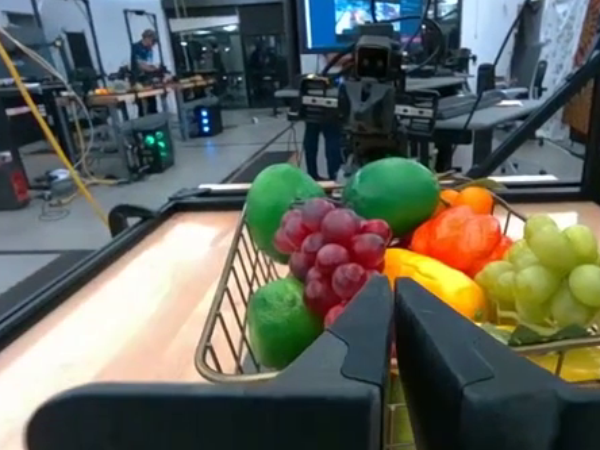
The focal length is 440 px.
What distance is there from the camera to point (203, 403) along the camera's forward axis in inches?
1.42

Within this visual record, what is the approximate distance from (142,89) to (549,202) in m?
4.44

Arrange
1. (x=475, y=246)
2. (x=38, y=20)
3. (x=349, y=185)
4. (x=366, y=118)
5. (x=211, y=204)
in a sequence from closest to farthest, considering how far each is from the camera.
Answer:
1. (x=475, y=246)
2. (x=349, y=185)
3. (x=366, y=118)
4. (x=211, y=204)
5. (x=38, y=20)

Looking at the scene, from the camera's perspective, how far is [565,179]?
0.73 m

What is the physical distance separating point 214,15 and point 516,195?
505.0 centimetres

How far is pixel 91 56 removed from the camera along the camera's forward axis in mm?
4580

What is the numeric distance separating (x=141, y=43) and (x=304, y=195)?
5164 millimetres

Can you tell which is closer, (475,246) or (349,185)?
(475,246)

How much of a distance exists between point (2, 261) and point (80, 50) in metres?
2.42

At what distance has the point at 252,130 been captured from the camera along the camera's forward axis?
17.656 feet

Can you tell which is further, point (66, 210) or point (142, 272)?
point (66, 210)

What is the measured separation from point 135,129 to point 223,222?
155.88 inches

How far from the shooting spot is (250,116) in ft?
18.05

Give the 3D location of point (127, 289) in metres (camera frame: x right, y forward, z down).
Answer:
(-0.202, 0.541, 0.077)

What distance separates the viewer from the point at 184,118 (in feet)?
16.96

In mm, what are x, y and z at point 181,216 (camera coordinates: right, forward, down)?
(-201, 783, -14)

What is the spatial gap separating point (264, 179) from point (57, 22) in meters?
4.97

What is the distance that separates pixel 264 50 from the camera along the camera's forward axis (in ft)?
16.61

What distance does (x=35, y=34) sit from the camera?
4.13 meters

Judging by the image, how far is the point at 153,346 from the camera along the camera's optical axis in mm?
423

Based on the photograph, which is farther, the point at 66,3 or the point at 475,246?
the point at 66,3

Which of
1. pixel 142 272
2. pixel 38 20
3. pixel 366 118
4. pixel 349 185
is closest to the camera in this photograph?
pixel 349 185

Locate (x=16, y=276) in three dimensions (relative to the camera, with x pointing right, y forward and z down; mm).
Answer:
(-1619, 2693, 297)
